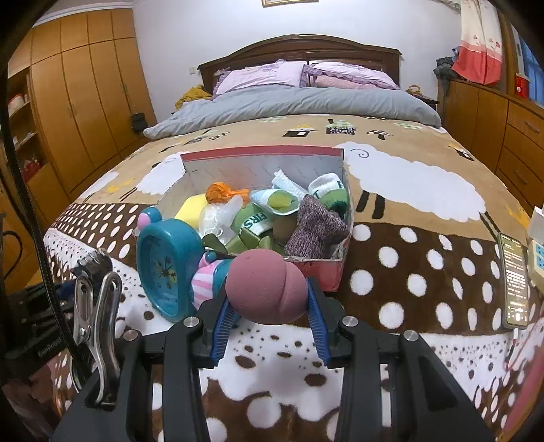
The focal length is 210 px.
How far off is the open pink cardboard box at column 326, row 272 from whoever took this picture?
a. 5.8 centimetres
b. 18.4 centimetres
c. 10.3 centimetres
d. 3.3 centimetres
b.
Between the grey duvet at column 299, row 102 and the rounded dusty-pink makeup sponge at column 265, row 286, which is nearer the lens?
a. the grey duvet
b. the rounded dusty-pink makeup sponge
b.
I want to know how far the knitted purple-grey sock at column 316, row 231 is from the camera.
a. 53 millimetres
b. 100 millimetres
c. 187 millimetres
c.
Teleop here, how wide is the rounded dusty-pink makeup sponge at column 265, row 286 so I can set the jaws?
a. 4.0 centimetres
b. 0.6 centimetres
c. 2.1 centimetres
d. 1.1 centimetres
a.
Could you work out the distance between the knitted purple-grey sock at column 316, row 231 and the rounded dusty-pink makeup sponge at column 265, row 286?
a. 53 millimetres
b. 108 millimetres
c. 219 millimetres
b.
